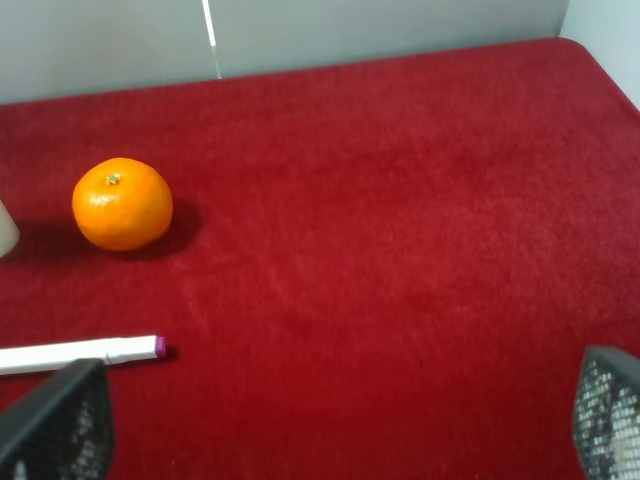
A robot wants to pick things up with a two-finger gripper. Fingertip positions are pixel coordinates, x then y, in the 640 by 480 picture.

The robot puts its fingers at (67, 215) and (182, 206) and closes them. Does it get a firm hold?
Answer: Yes

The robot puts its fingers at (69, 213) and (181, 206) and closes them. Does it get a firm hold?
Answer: Yes

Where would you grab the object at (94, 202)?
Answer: [[68, 229], [181, 191]]

